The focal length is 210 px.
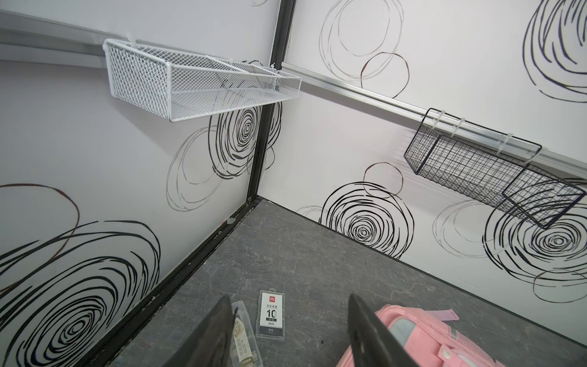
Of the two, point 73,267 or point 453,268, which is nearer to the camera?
point 73,267

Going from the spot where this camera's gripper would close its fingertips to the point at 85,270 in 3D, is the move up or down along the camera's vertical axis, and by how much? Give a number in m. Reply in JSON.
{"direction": "down", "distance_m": 0.061}

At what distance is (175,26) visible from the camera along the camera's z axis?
0.288 m

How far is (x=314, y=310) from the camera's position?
1.519ft

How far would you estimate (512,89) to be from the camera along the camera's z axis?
48.3 cm

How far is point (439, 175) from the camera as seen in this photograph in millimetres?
587

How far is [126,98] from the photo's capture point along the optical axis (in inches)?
8.34

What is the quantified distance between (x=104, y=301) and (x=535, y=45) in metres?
0.973

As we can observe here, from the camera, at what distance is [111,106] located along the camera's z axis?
0.249 meters

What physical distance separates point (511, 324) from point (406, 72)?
73.7cm

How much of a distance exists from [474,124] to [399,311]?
0.454 m

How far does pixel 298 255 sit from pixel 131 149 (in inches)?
17.73

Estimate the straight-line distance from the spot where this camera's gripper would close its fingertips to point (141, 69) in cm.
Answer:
23.4

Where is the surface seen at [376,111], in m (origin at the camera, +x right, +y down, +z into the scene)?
(0.248, -0.205, 0.598)

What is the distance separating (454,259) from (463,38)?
1.960 ft

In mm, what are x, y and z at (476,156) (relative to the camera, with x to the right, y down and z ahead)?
(486, -75, 539)

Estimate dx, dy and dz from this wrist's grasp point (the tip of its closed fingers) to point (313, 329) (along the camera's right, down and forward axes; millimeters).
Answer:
(46, 228, 334)

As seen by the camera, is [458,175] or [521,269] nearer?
[458,175]

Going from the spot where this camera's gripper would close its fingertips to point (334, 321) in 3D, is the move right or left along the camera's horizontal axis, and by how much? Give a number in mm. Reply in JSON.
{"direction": "right", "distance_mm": 96}

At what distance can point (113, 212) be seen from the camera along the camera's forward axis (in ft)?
0.993

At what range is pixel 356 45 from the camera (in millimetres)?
553

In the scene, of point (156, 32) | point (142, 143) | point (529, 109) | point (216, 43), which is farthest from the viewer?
point (529, 109)

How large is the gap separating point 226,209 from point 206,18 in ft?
1.523

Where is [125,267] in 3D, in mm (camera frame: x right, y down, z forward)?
(-292, 131, 358)

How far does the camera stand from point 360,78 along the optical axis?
1.896 feet

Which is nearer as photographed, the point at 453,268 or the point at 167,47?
the point at 167,47

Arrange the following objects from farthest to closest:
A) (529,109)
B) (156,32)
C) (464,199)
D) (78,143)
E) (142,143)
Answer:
(464,199)
(529,109)
(142,143)
(156,32)
(78,143)
